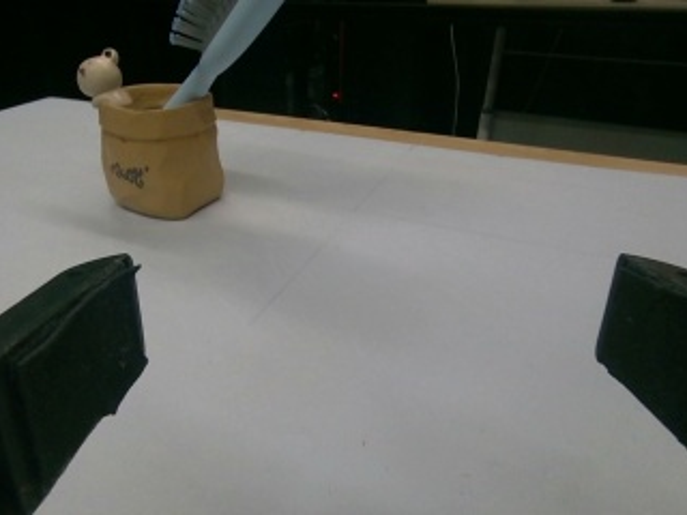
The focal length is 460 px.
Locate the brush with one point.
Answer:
(220, 41)

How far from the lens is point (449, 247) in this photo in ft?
0.961

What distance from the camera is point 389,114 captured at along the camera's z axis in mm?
1792

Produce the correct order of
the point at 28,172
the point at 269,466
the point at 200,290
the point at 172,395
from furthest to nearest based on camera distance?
the point at 28,172
the point at 200,290
the point at 172,395
the point at 269,466

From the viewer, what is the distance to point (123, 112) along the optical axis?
11.12 inches

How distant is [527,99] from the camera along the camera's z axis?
1635 mm

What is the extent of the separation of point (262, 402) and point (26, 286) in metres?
0.165

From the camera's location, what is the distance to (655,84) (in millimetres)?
1495

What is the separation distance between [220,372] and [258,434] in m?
0.038

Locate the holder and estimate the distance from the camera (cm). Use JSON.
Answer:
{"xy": [159, 151], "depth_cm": 29.2}

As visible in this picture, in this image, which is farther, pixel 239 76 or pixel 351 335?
pixel 239 76

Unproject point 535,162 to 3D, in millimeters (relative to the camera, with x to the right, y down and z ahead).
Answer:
(169, -84, 413)

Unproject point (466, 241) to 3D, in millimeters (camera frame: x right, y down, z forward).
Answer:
(79, -10, 300)

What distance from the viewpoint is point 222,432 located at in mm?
177

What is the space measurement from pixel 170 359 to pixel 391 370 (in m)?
0.100

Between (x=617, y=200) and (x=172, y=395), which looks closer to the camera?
(x=172, y=395)

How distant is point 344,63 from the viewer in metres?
1.965

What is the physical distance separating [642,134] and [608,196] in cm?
143.8

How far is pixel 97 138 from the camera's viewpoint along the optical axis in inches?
18.46
